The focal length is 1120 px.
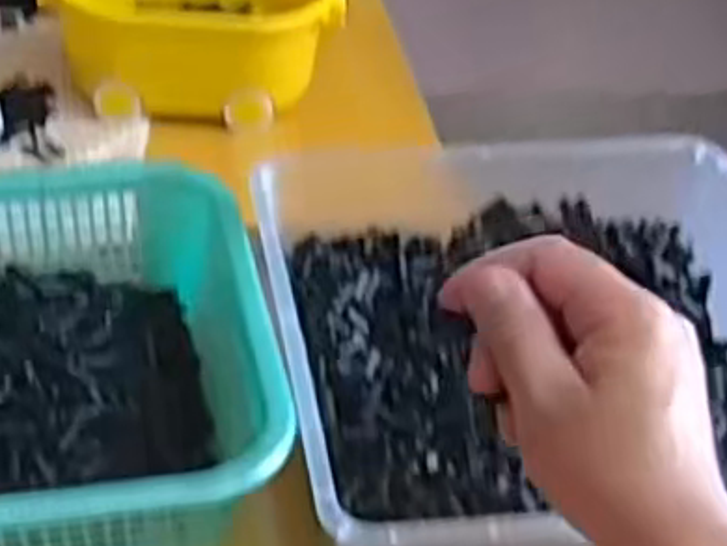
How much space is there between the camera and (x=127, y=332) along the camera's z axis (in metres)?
0.72

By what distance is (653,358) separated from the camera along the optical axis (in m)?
0.39

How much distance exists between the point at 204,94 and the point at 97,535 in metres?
0.49

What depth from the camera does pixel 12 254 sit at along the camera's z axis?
748 mm

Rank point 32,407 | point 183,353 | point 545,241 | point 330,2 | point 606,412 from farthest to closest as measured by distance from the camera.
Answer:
point 330,2, point 183,353, point 32,407, point 545,241, point 606,412

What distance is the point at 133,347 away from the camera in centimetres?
71.4

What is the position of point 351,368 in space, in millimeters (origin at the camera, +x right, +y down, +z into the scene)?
(-7, 55, 649)

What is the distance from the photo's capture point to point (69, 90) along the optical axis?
3.217 feet

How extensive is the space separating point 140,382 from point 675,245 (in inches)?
13.54

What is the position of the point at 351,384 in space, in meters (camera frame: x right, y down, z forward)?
(-0.007, 0.064, 0.640)

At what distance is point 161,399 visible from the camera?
0.68 meters

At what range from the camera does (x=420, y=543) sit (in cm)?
47.7

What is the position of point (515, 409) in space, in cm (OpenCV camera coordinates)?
(5.4, 4.9, 40.9)

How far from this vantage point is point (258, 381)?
0.61m

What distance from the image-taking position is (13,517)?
1.796 feet

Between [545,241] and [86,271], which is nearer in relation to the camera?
[545,241]

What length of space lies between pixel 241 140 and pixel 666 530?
63.8 cm

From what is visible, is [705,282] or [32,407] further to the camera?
[705,282]

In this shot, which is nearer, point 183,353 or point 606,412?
point 606,412

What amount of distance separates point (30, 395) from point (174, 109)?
383 mm

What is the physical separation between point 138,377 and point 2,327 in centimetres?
9.4

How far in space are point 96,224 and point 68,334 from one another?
9.3cm

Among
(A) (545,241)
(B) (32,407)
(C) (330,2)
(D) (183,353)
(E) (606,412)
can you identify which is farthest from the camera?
(C) (330,2)
